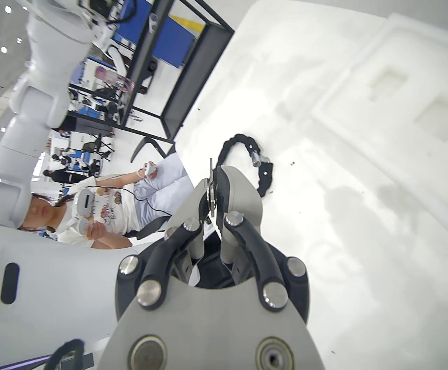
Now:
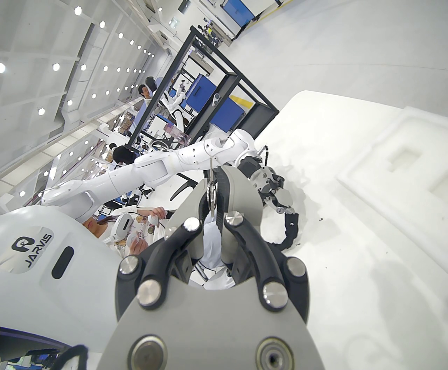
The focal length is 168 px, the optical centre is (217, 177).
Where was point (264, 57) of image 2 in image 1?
out of view
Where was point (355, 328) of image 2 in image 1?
[331, 266]
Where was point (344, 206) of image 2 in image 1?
[317, 146]
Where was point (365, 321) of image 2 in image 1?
[342, 259]
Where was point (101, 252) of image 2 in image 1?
[54, 251]
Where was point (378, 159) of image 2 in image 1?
[358, 85]
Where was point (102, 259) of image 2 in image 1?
[58, 259]
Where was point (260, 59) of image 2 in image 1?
out of view
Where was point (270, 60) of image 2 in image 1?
out of view
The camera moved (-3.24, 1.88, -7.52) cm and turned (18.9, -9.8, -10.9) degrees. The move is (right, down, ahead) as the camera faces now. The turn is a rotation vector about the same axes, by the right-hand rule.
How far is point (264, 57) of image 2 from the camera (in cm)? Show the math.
Match in image 1: out of view, so can't triangulate
Depth by eye ≈ 260.9 cm
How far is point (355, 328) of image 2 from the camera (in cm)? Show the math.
Match in image 1: (331, 266)
Lens distortion: too large to triangulate
Depth by eye ≈ 25.2 cm
